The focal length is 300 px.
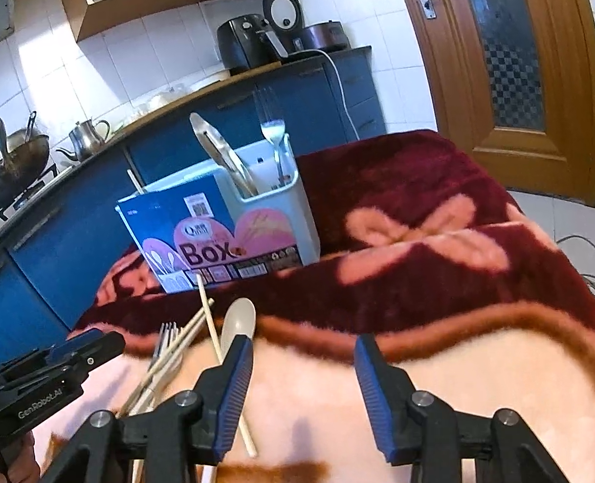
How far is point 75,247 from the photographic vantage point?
0.564 meters

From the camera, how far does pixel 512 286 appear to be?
16.9cm

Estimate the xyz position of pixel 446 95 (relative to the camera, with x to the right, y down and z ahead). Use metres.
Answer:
(0.687, -0.697, 1.158)

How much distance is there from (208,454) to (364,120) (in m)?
1.479

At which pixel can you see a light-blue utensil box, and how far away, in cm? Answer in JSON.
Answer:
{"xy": [228, 220], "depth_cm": 25.2}

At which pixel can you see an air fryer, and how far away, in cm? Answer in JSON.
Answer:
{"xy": [243, 44], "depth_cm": 101.7}

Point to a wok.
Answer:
(8, 171)

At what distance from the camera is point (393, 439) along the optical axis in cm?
6.1

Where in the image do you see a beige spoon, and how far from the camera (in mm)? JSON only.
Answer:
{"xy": [238, 323], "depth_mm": 220}

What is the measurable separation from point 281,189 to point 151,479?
226mm

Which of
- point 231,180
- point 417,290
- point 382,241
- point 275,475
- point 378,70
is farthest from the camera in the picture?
point 378,70

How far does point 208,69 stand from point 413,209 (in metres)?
1.350

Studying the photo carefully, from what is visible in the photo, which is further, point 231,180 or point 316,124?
point 316,124

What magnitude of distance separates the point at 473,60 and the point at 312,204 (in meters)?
1.218

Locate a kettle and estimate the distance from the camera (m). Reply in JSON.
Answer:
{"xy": [86, 137], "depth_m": 0.833}

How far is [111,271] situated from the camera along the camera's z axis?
0.432m

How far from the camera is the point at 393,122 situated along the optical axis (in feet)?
4.795

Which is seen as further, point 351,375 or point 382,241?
point 382,241

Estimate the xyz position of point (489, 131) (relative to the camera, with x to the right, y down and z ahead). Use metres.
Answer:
(0.888, -0.533, 1.124)

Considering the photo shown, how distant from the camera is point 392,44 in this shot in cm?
117.7

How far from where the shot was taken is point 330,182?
411 millimetres

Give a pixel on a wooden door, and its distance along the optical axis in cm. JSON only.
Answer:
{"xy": [512, 49], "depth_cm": 82.1}

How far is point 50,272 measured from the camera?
1.699 ft
